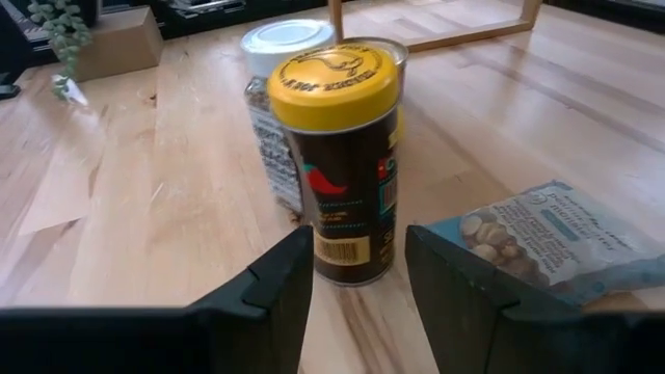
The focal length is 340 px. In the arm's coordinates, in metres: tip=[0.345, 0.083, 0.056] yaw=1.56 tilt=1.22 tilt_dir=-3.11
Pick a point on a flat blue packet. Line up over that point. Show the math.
Flat blue packet: pixel (550, 241)
Going straight down, the gripper lands at: (373, 339)
Error right in the image ~ 0.087 m
Error up in the image ~ 0.030 m
Image right, in the arm's axes = (cos(yaw), sin(yaw)) = (cos(1.56), sin(1.56)) = (0.011, 1.000)
Image up, in the arm's axes = (-sin(yaw), cos(yaw)) = (-1.000, 0.011)
Move = error right * image right + error up * image up = 0.087 * (0.011, 1.000) + 0.030 * (-1.000, 0.011) = (-0.029, 0.087) m
Goal = tip + move = (0.345, 0.083) + (-0.029, 0.087) = (0.316, 0.170) m
Length of the move = sqrt((-0.029)**2 + 0.087**2) = 0.092 m
Lined up already (within 0.02 m)? 0.092 >= 0.02, so no
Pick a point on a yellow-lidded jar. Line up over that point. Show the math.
Yellow-lidded jar: pixel (341, 156)
Going straight down, the gripper lands at: (373, 339)
Error right in the image ~ -0.004 m
Error up in the image ~ 0.028 m
Image right, in the arm's axes = (cos(yaw), sin(yaw)) = (cos(1.56), sin(1.56)) = (0.011, 1.000)
Image up, in the arm's axes = (-sin(yaw), cos(yaw)) = (-1.000, 0.011)
Move = error right * image right + error up * image up = -0.004 * (0.011, 1.000) + 0.028 * (-1.000, 0.011) = (-0.028, -0.004) m
Goal = tip + move = (0.345, 0.083) + (-0.028, -0.004) = (0.317, 0.079) m
Length of the move = sqrt((-0.028)**2 + (-0.004)**2) = 0.028 m
Lined up already (within 0.02 m)? 0.028 >= 0.02, so no
